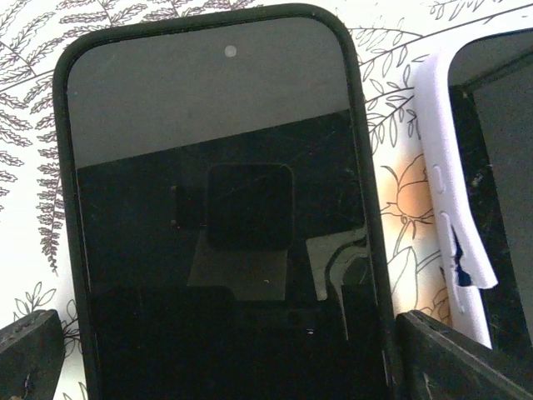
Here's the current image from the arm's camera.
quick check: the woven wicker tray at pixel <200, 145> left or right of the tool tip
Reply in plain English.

The camera can't see the woven wicker tray from here.

At which pixel can you see the white-cased phone, and how far away, in inches?

<509, 167>, 3.4 inches

